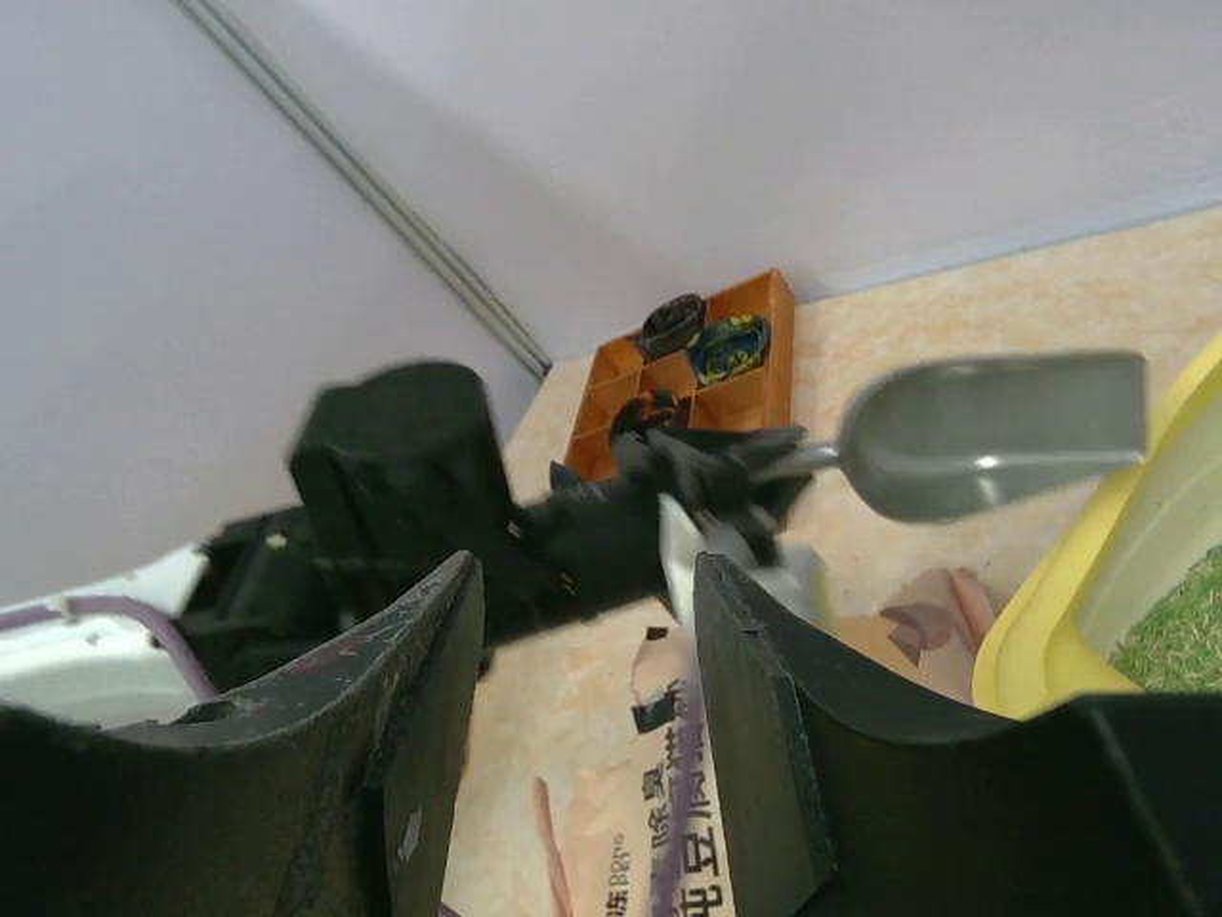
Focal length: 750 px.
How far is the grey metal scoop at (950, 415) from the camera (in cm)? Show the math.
Real size ≈ 7.5 cm
Edge pixels: (946, 362), (960, 514)
Size in pixels = sqrt((960 - 946)^2 + (514 - 362)^2) = 153 px
Distance from the camera = focal length * real size / size in pixels = 750 * 7.5 / 153 = 36.8 cm
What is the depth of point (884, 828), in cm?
5.7
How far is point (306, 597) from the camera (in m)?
0.291
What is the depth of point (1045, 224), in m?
0.698
